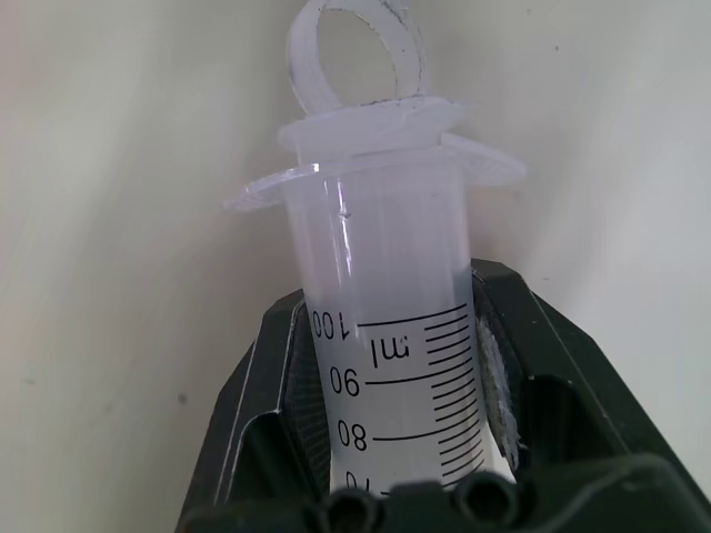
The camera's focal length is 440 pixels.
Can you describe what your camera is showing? A large translucent plastic syringe with black markings and a ring-shaped handle sits between black gripper jaws over a pale surface.
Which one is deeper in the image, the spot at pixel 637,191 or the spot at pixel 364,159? The spot at pixel 637,191.
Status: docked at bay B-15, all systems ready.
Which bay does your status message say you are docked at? I am docked at bay B-15.
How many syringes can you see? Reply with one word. One
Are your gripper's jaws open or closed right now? They are partly open, with an object between them.
